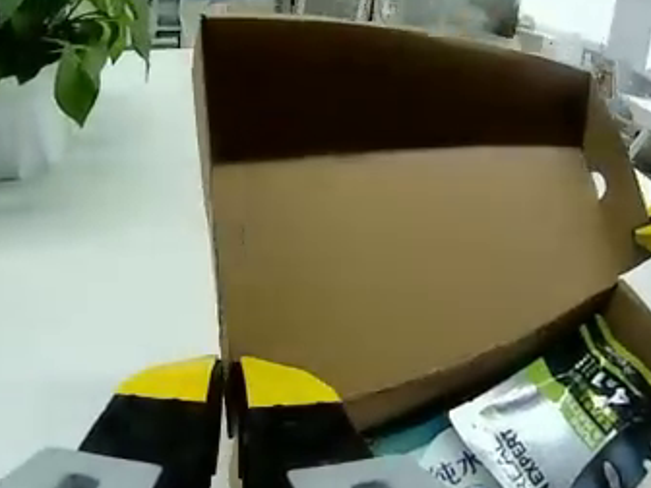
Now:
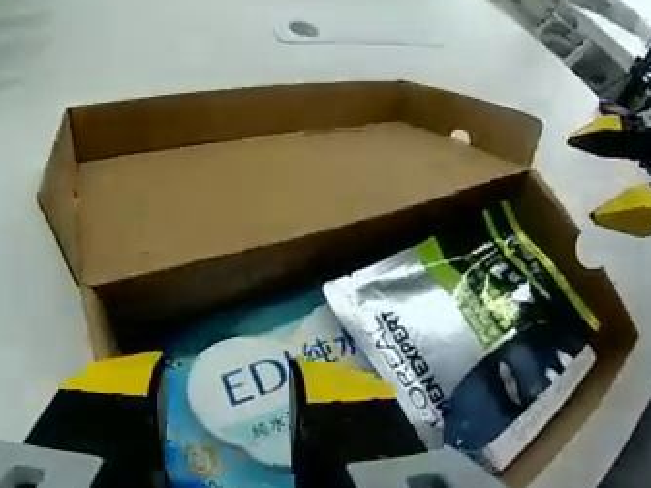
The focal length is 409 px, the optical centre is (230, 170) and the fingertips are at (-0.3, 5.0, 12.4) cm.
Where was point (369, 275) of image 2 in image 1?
[488, 399]
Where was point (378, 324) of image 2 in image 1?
[498, 443]
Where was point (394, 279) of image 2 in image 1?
[510, 401]
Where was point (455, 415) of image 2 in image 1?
out of view
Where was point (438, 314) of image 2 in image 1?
[549, 426]
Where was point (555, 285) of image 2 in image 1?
[646, 384]
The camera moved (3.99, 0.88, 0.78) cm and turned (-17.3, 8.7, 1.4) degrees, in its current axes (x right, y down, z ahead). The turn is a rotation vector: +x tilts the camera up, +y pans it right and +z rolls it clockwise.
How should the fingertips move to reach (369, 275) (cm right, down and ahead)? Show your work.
Same point in image 1: (488, 399)
Lens distortion: too large to triangulate
Depth by eye ~ 20.2 cm
Right of the camera ~ 7.3 cm
Down from the camera ~ 5.6 cm
From the fingertips = (right, down, depth) - fingertips = (7.3, 5.6, 20.2) - (-0.3, 5.0, 12.4) = (7.6, 0.6, 7.8) cm
Is that point where the fingertips would close? no
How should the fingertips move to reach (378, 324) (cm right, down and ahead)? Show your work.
Same point in image 1: (498, 443)
Lens distortion: too large to triangulate
Depth by eye ~ 18.2 cm
Right of the camera ~ 7.3 cm
Down from the camera ~ 7.6 cm
From the fingertips = (right, down, depth) - fingertips = (7.3, 7.6, 18.2) - (-0.3, 5.0, 12.4) = (7.6, 2.6, 5.8) cm
Is that point where the fingertips would close? no
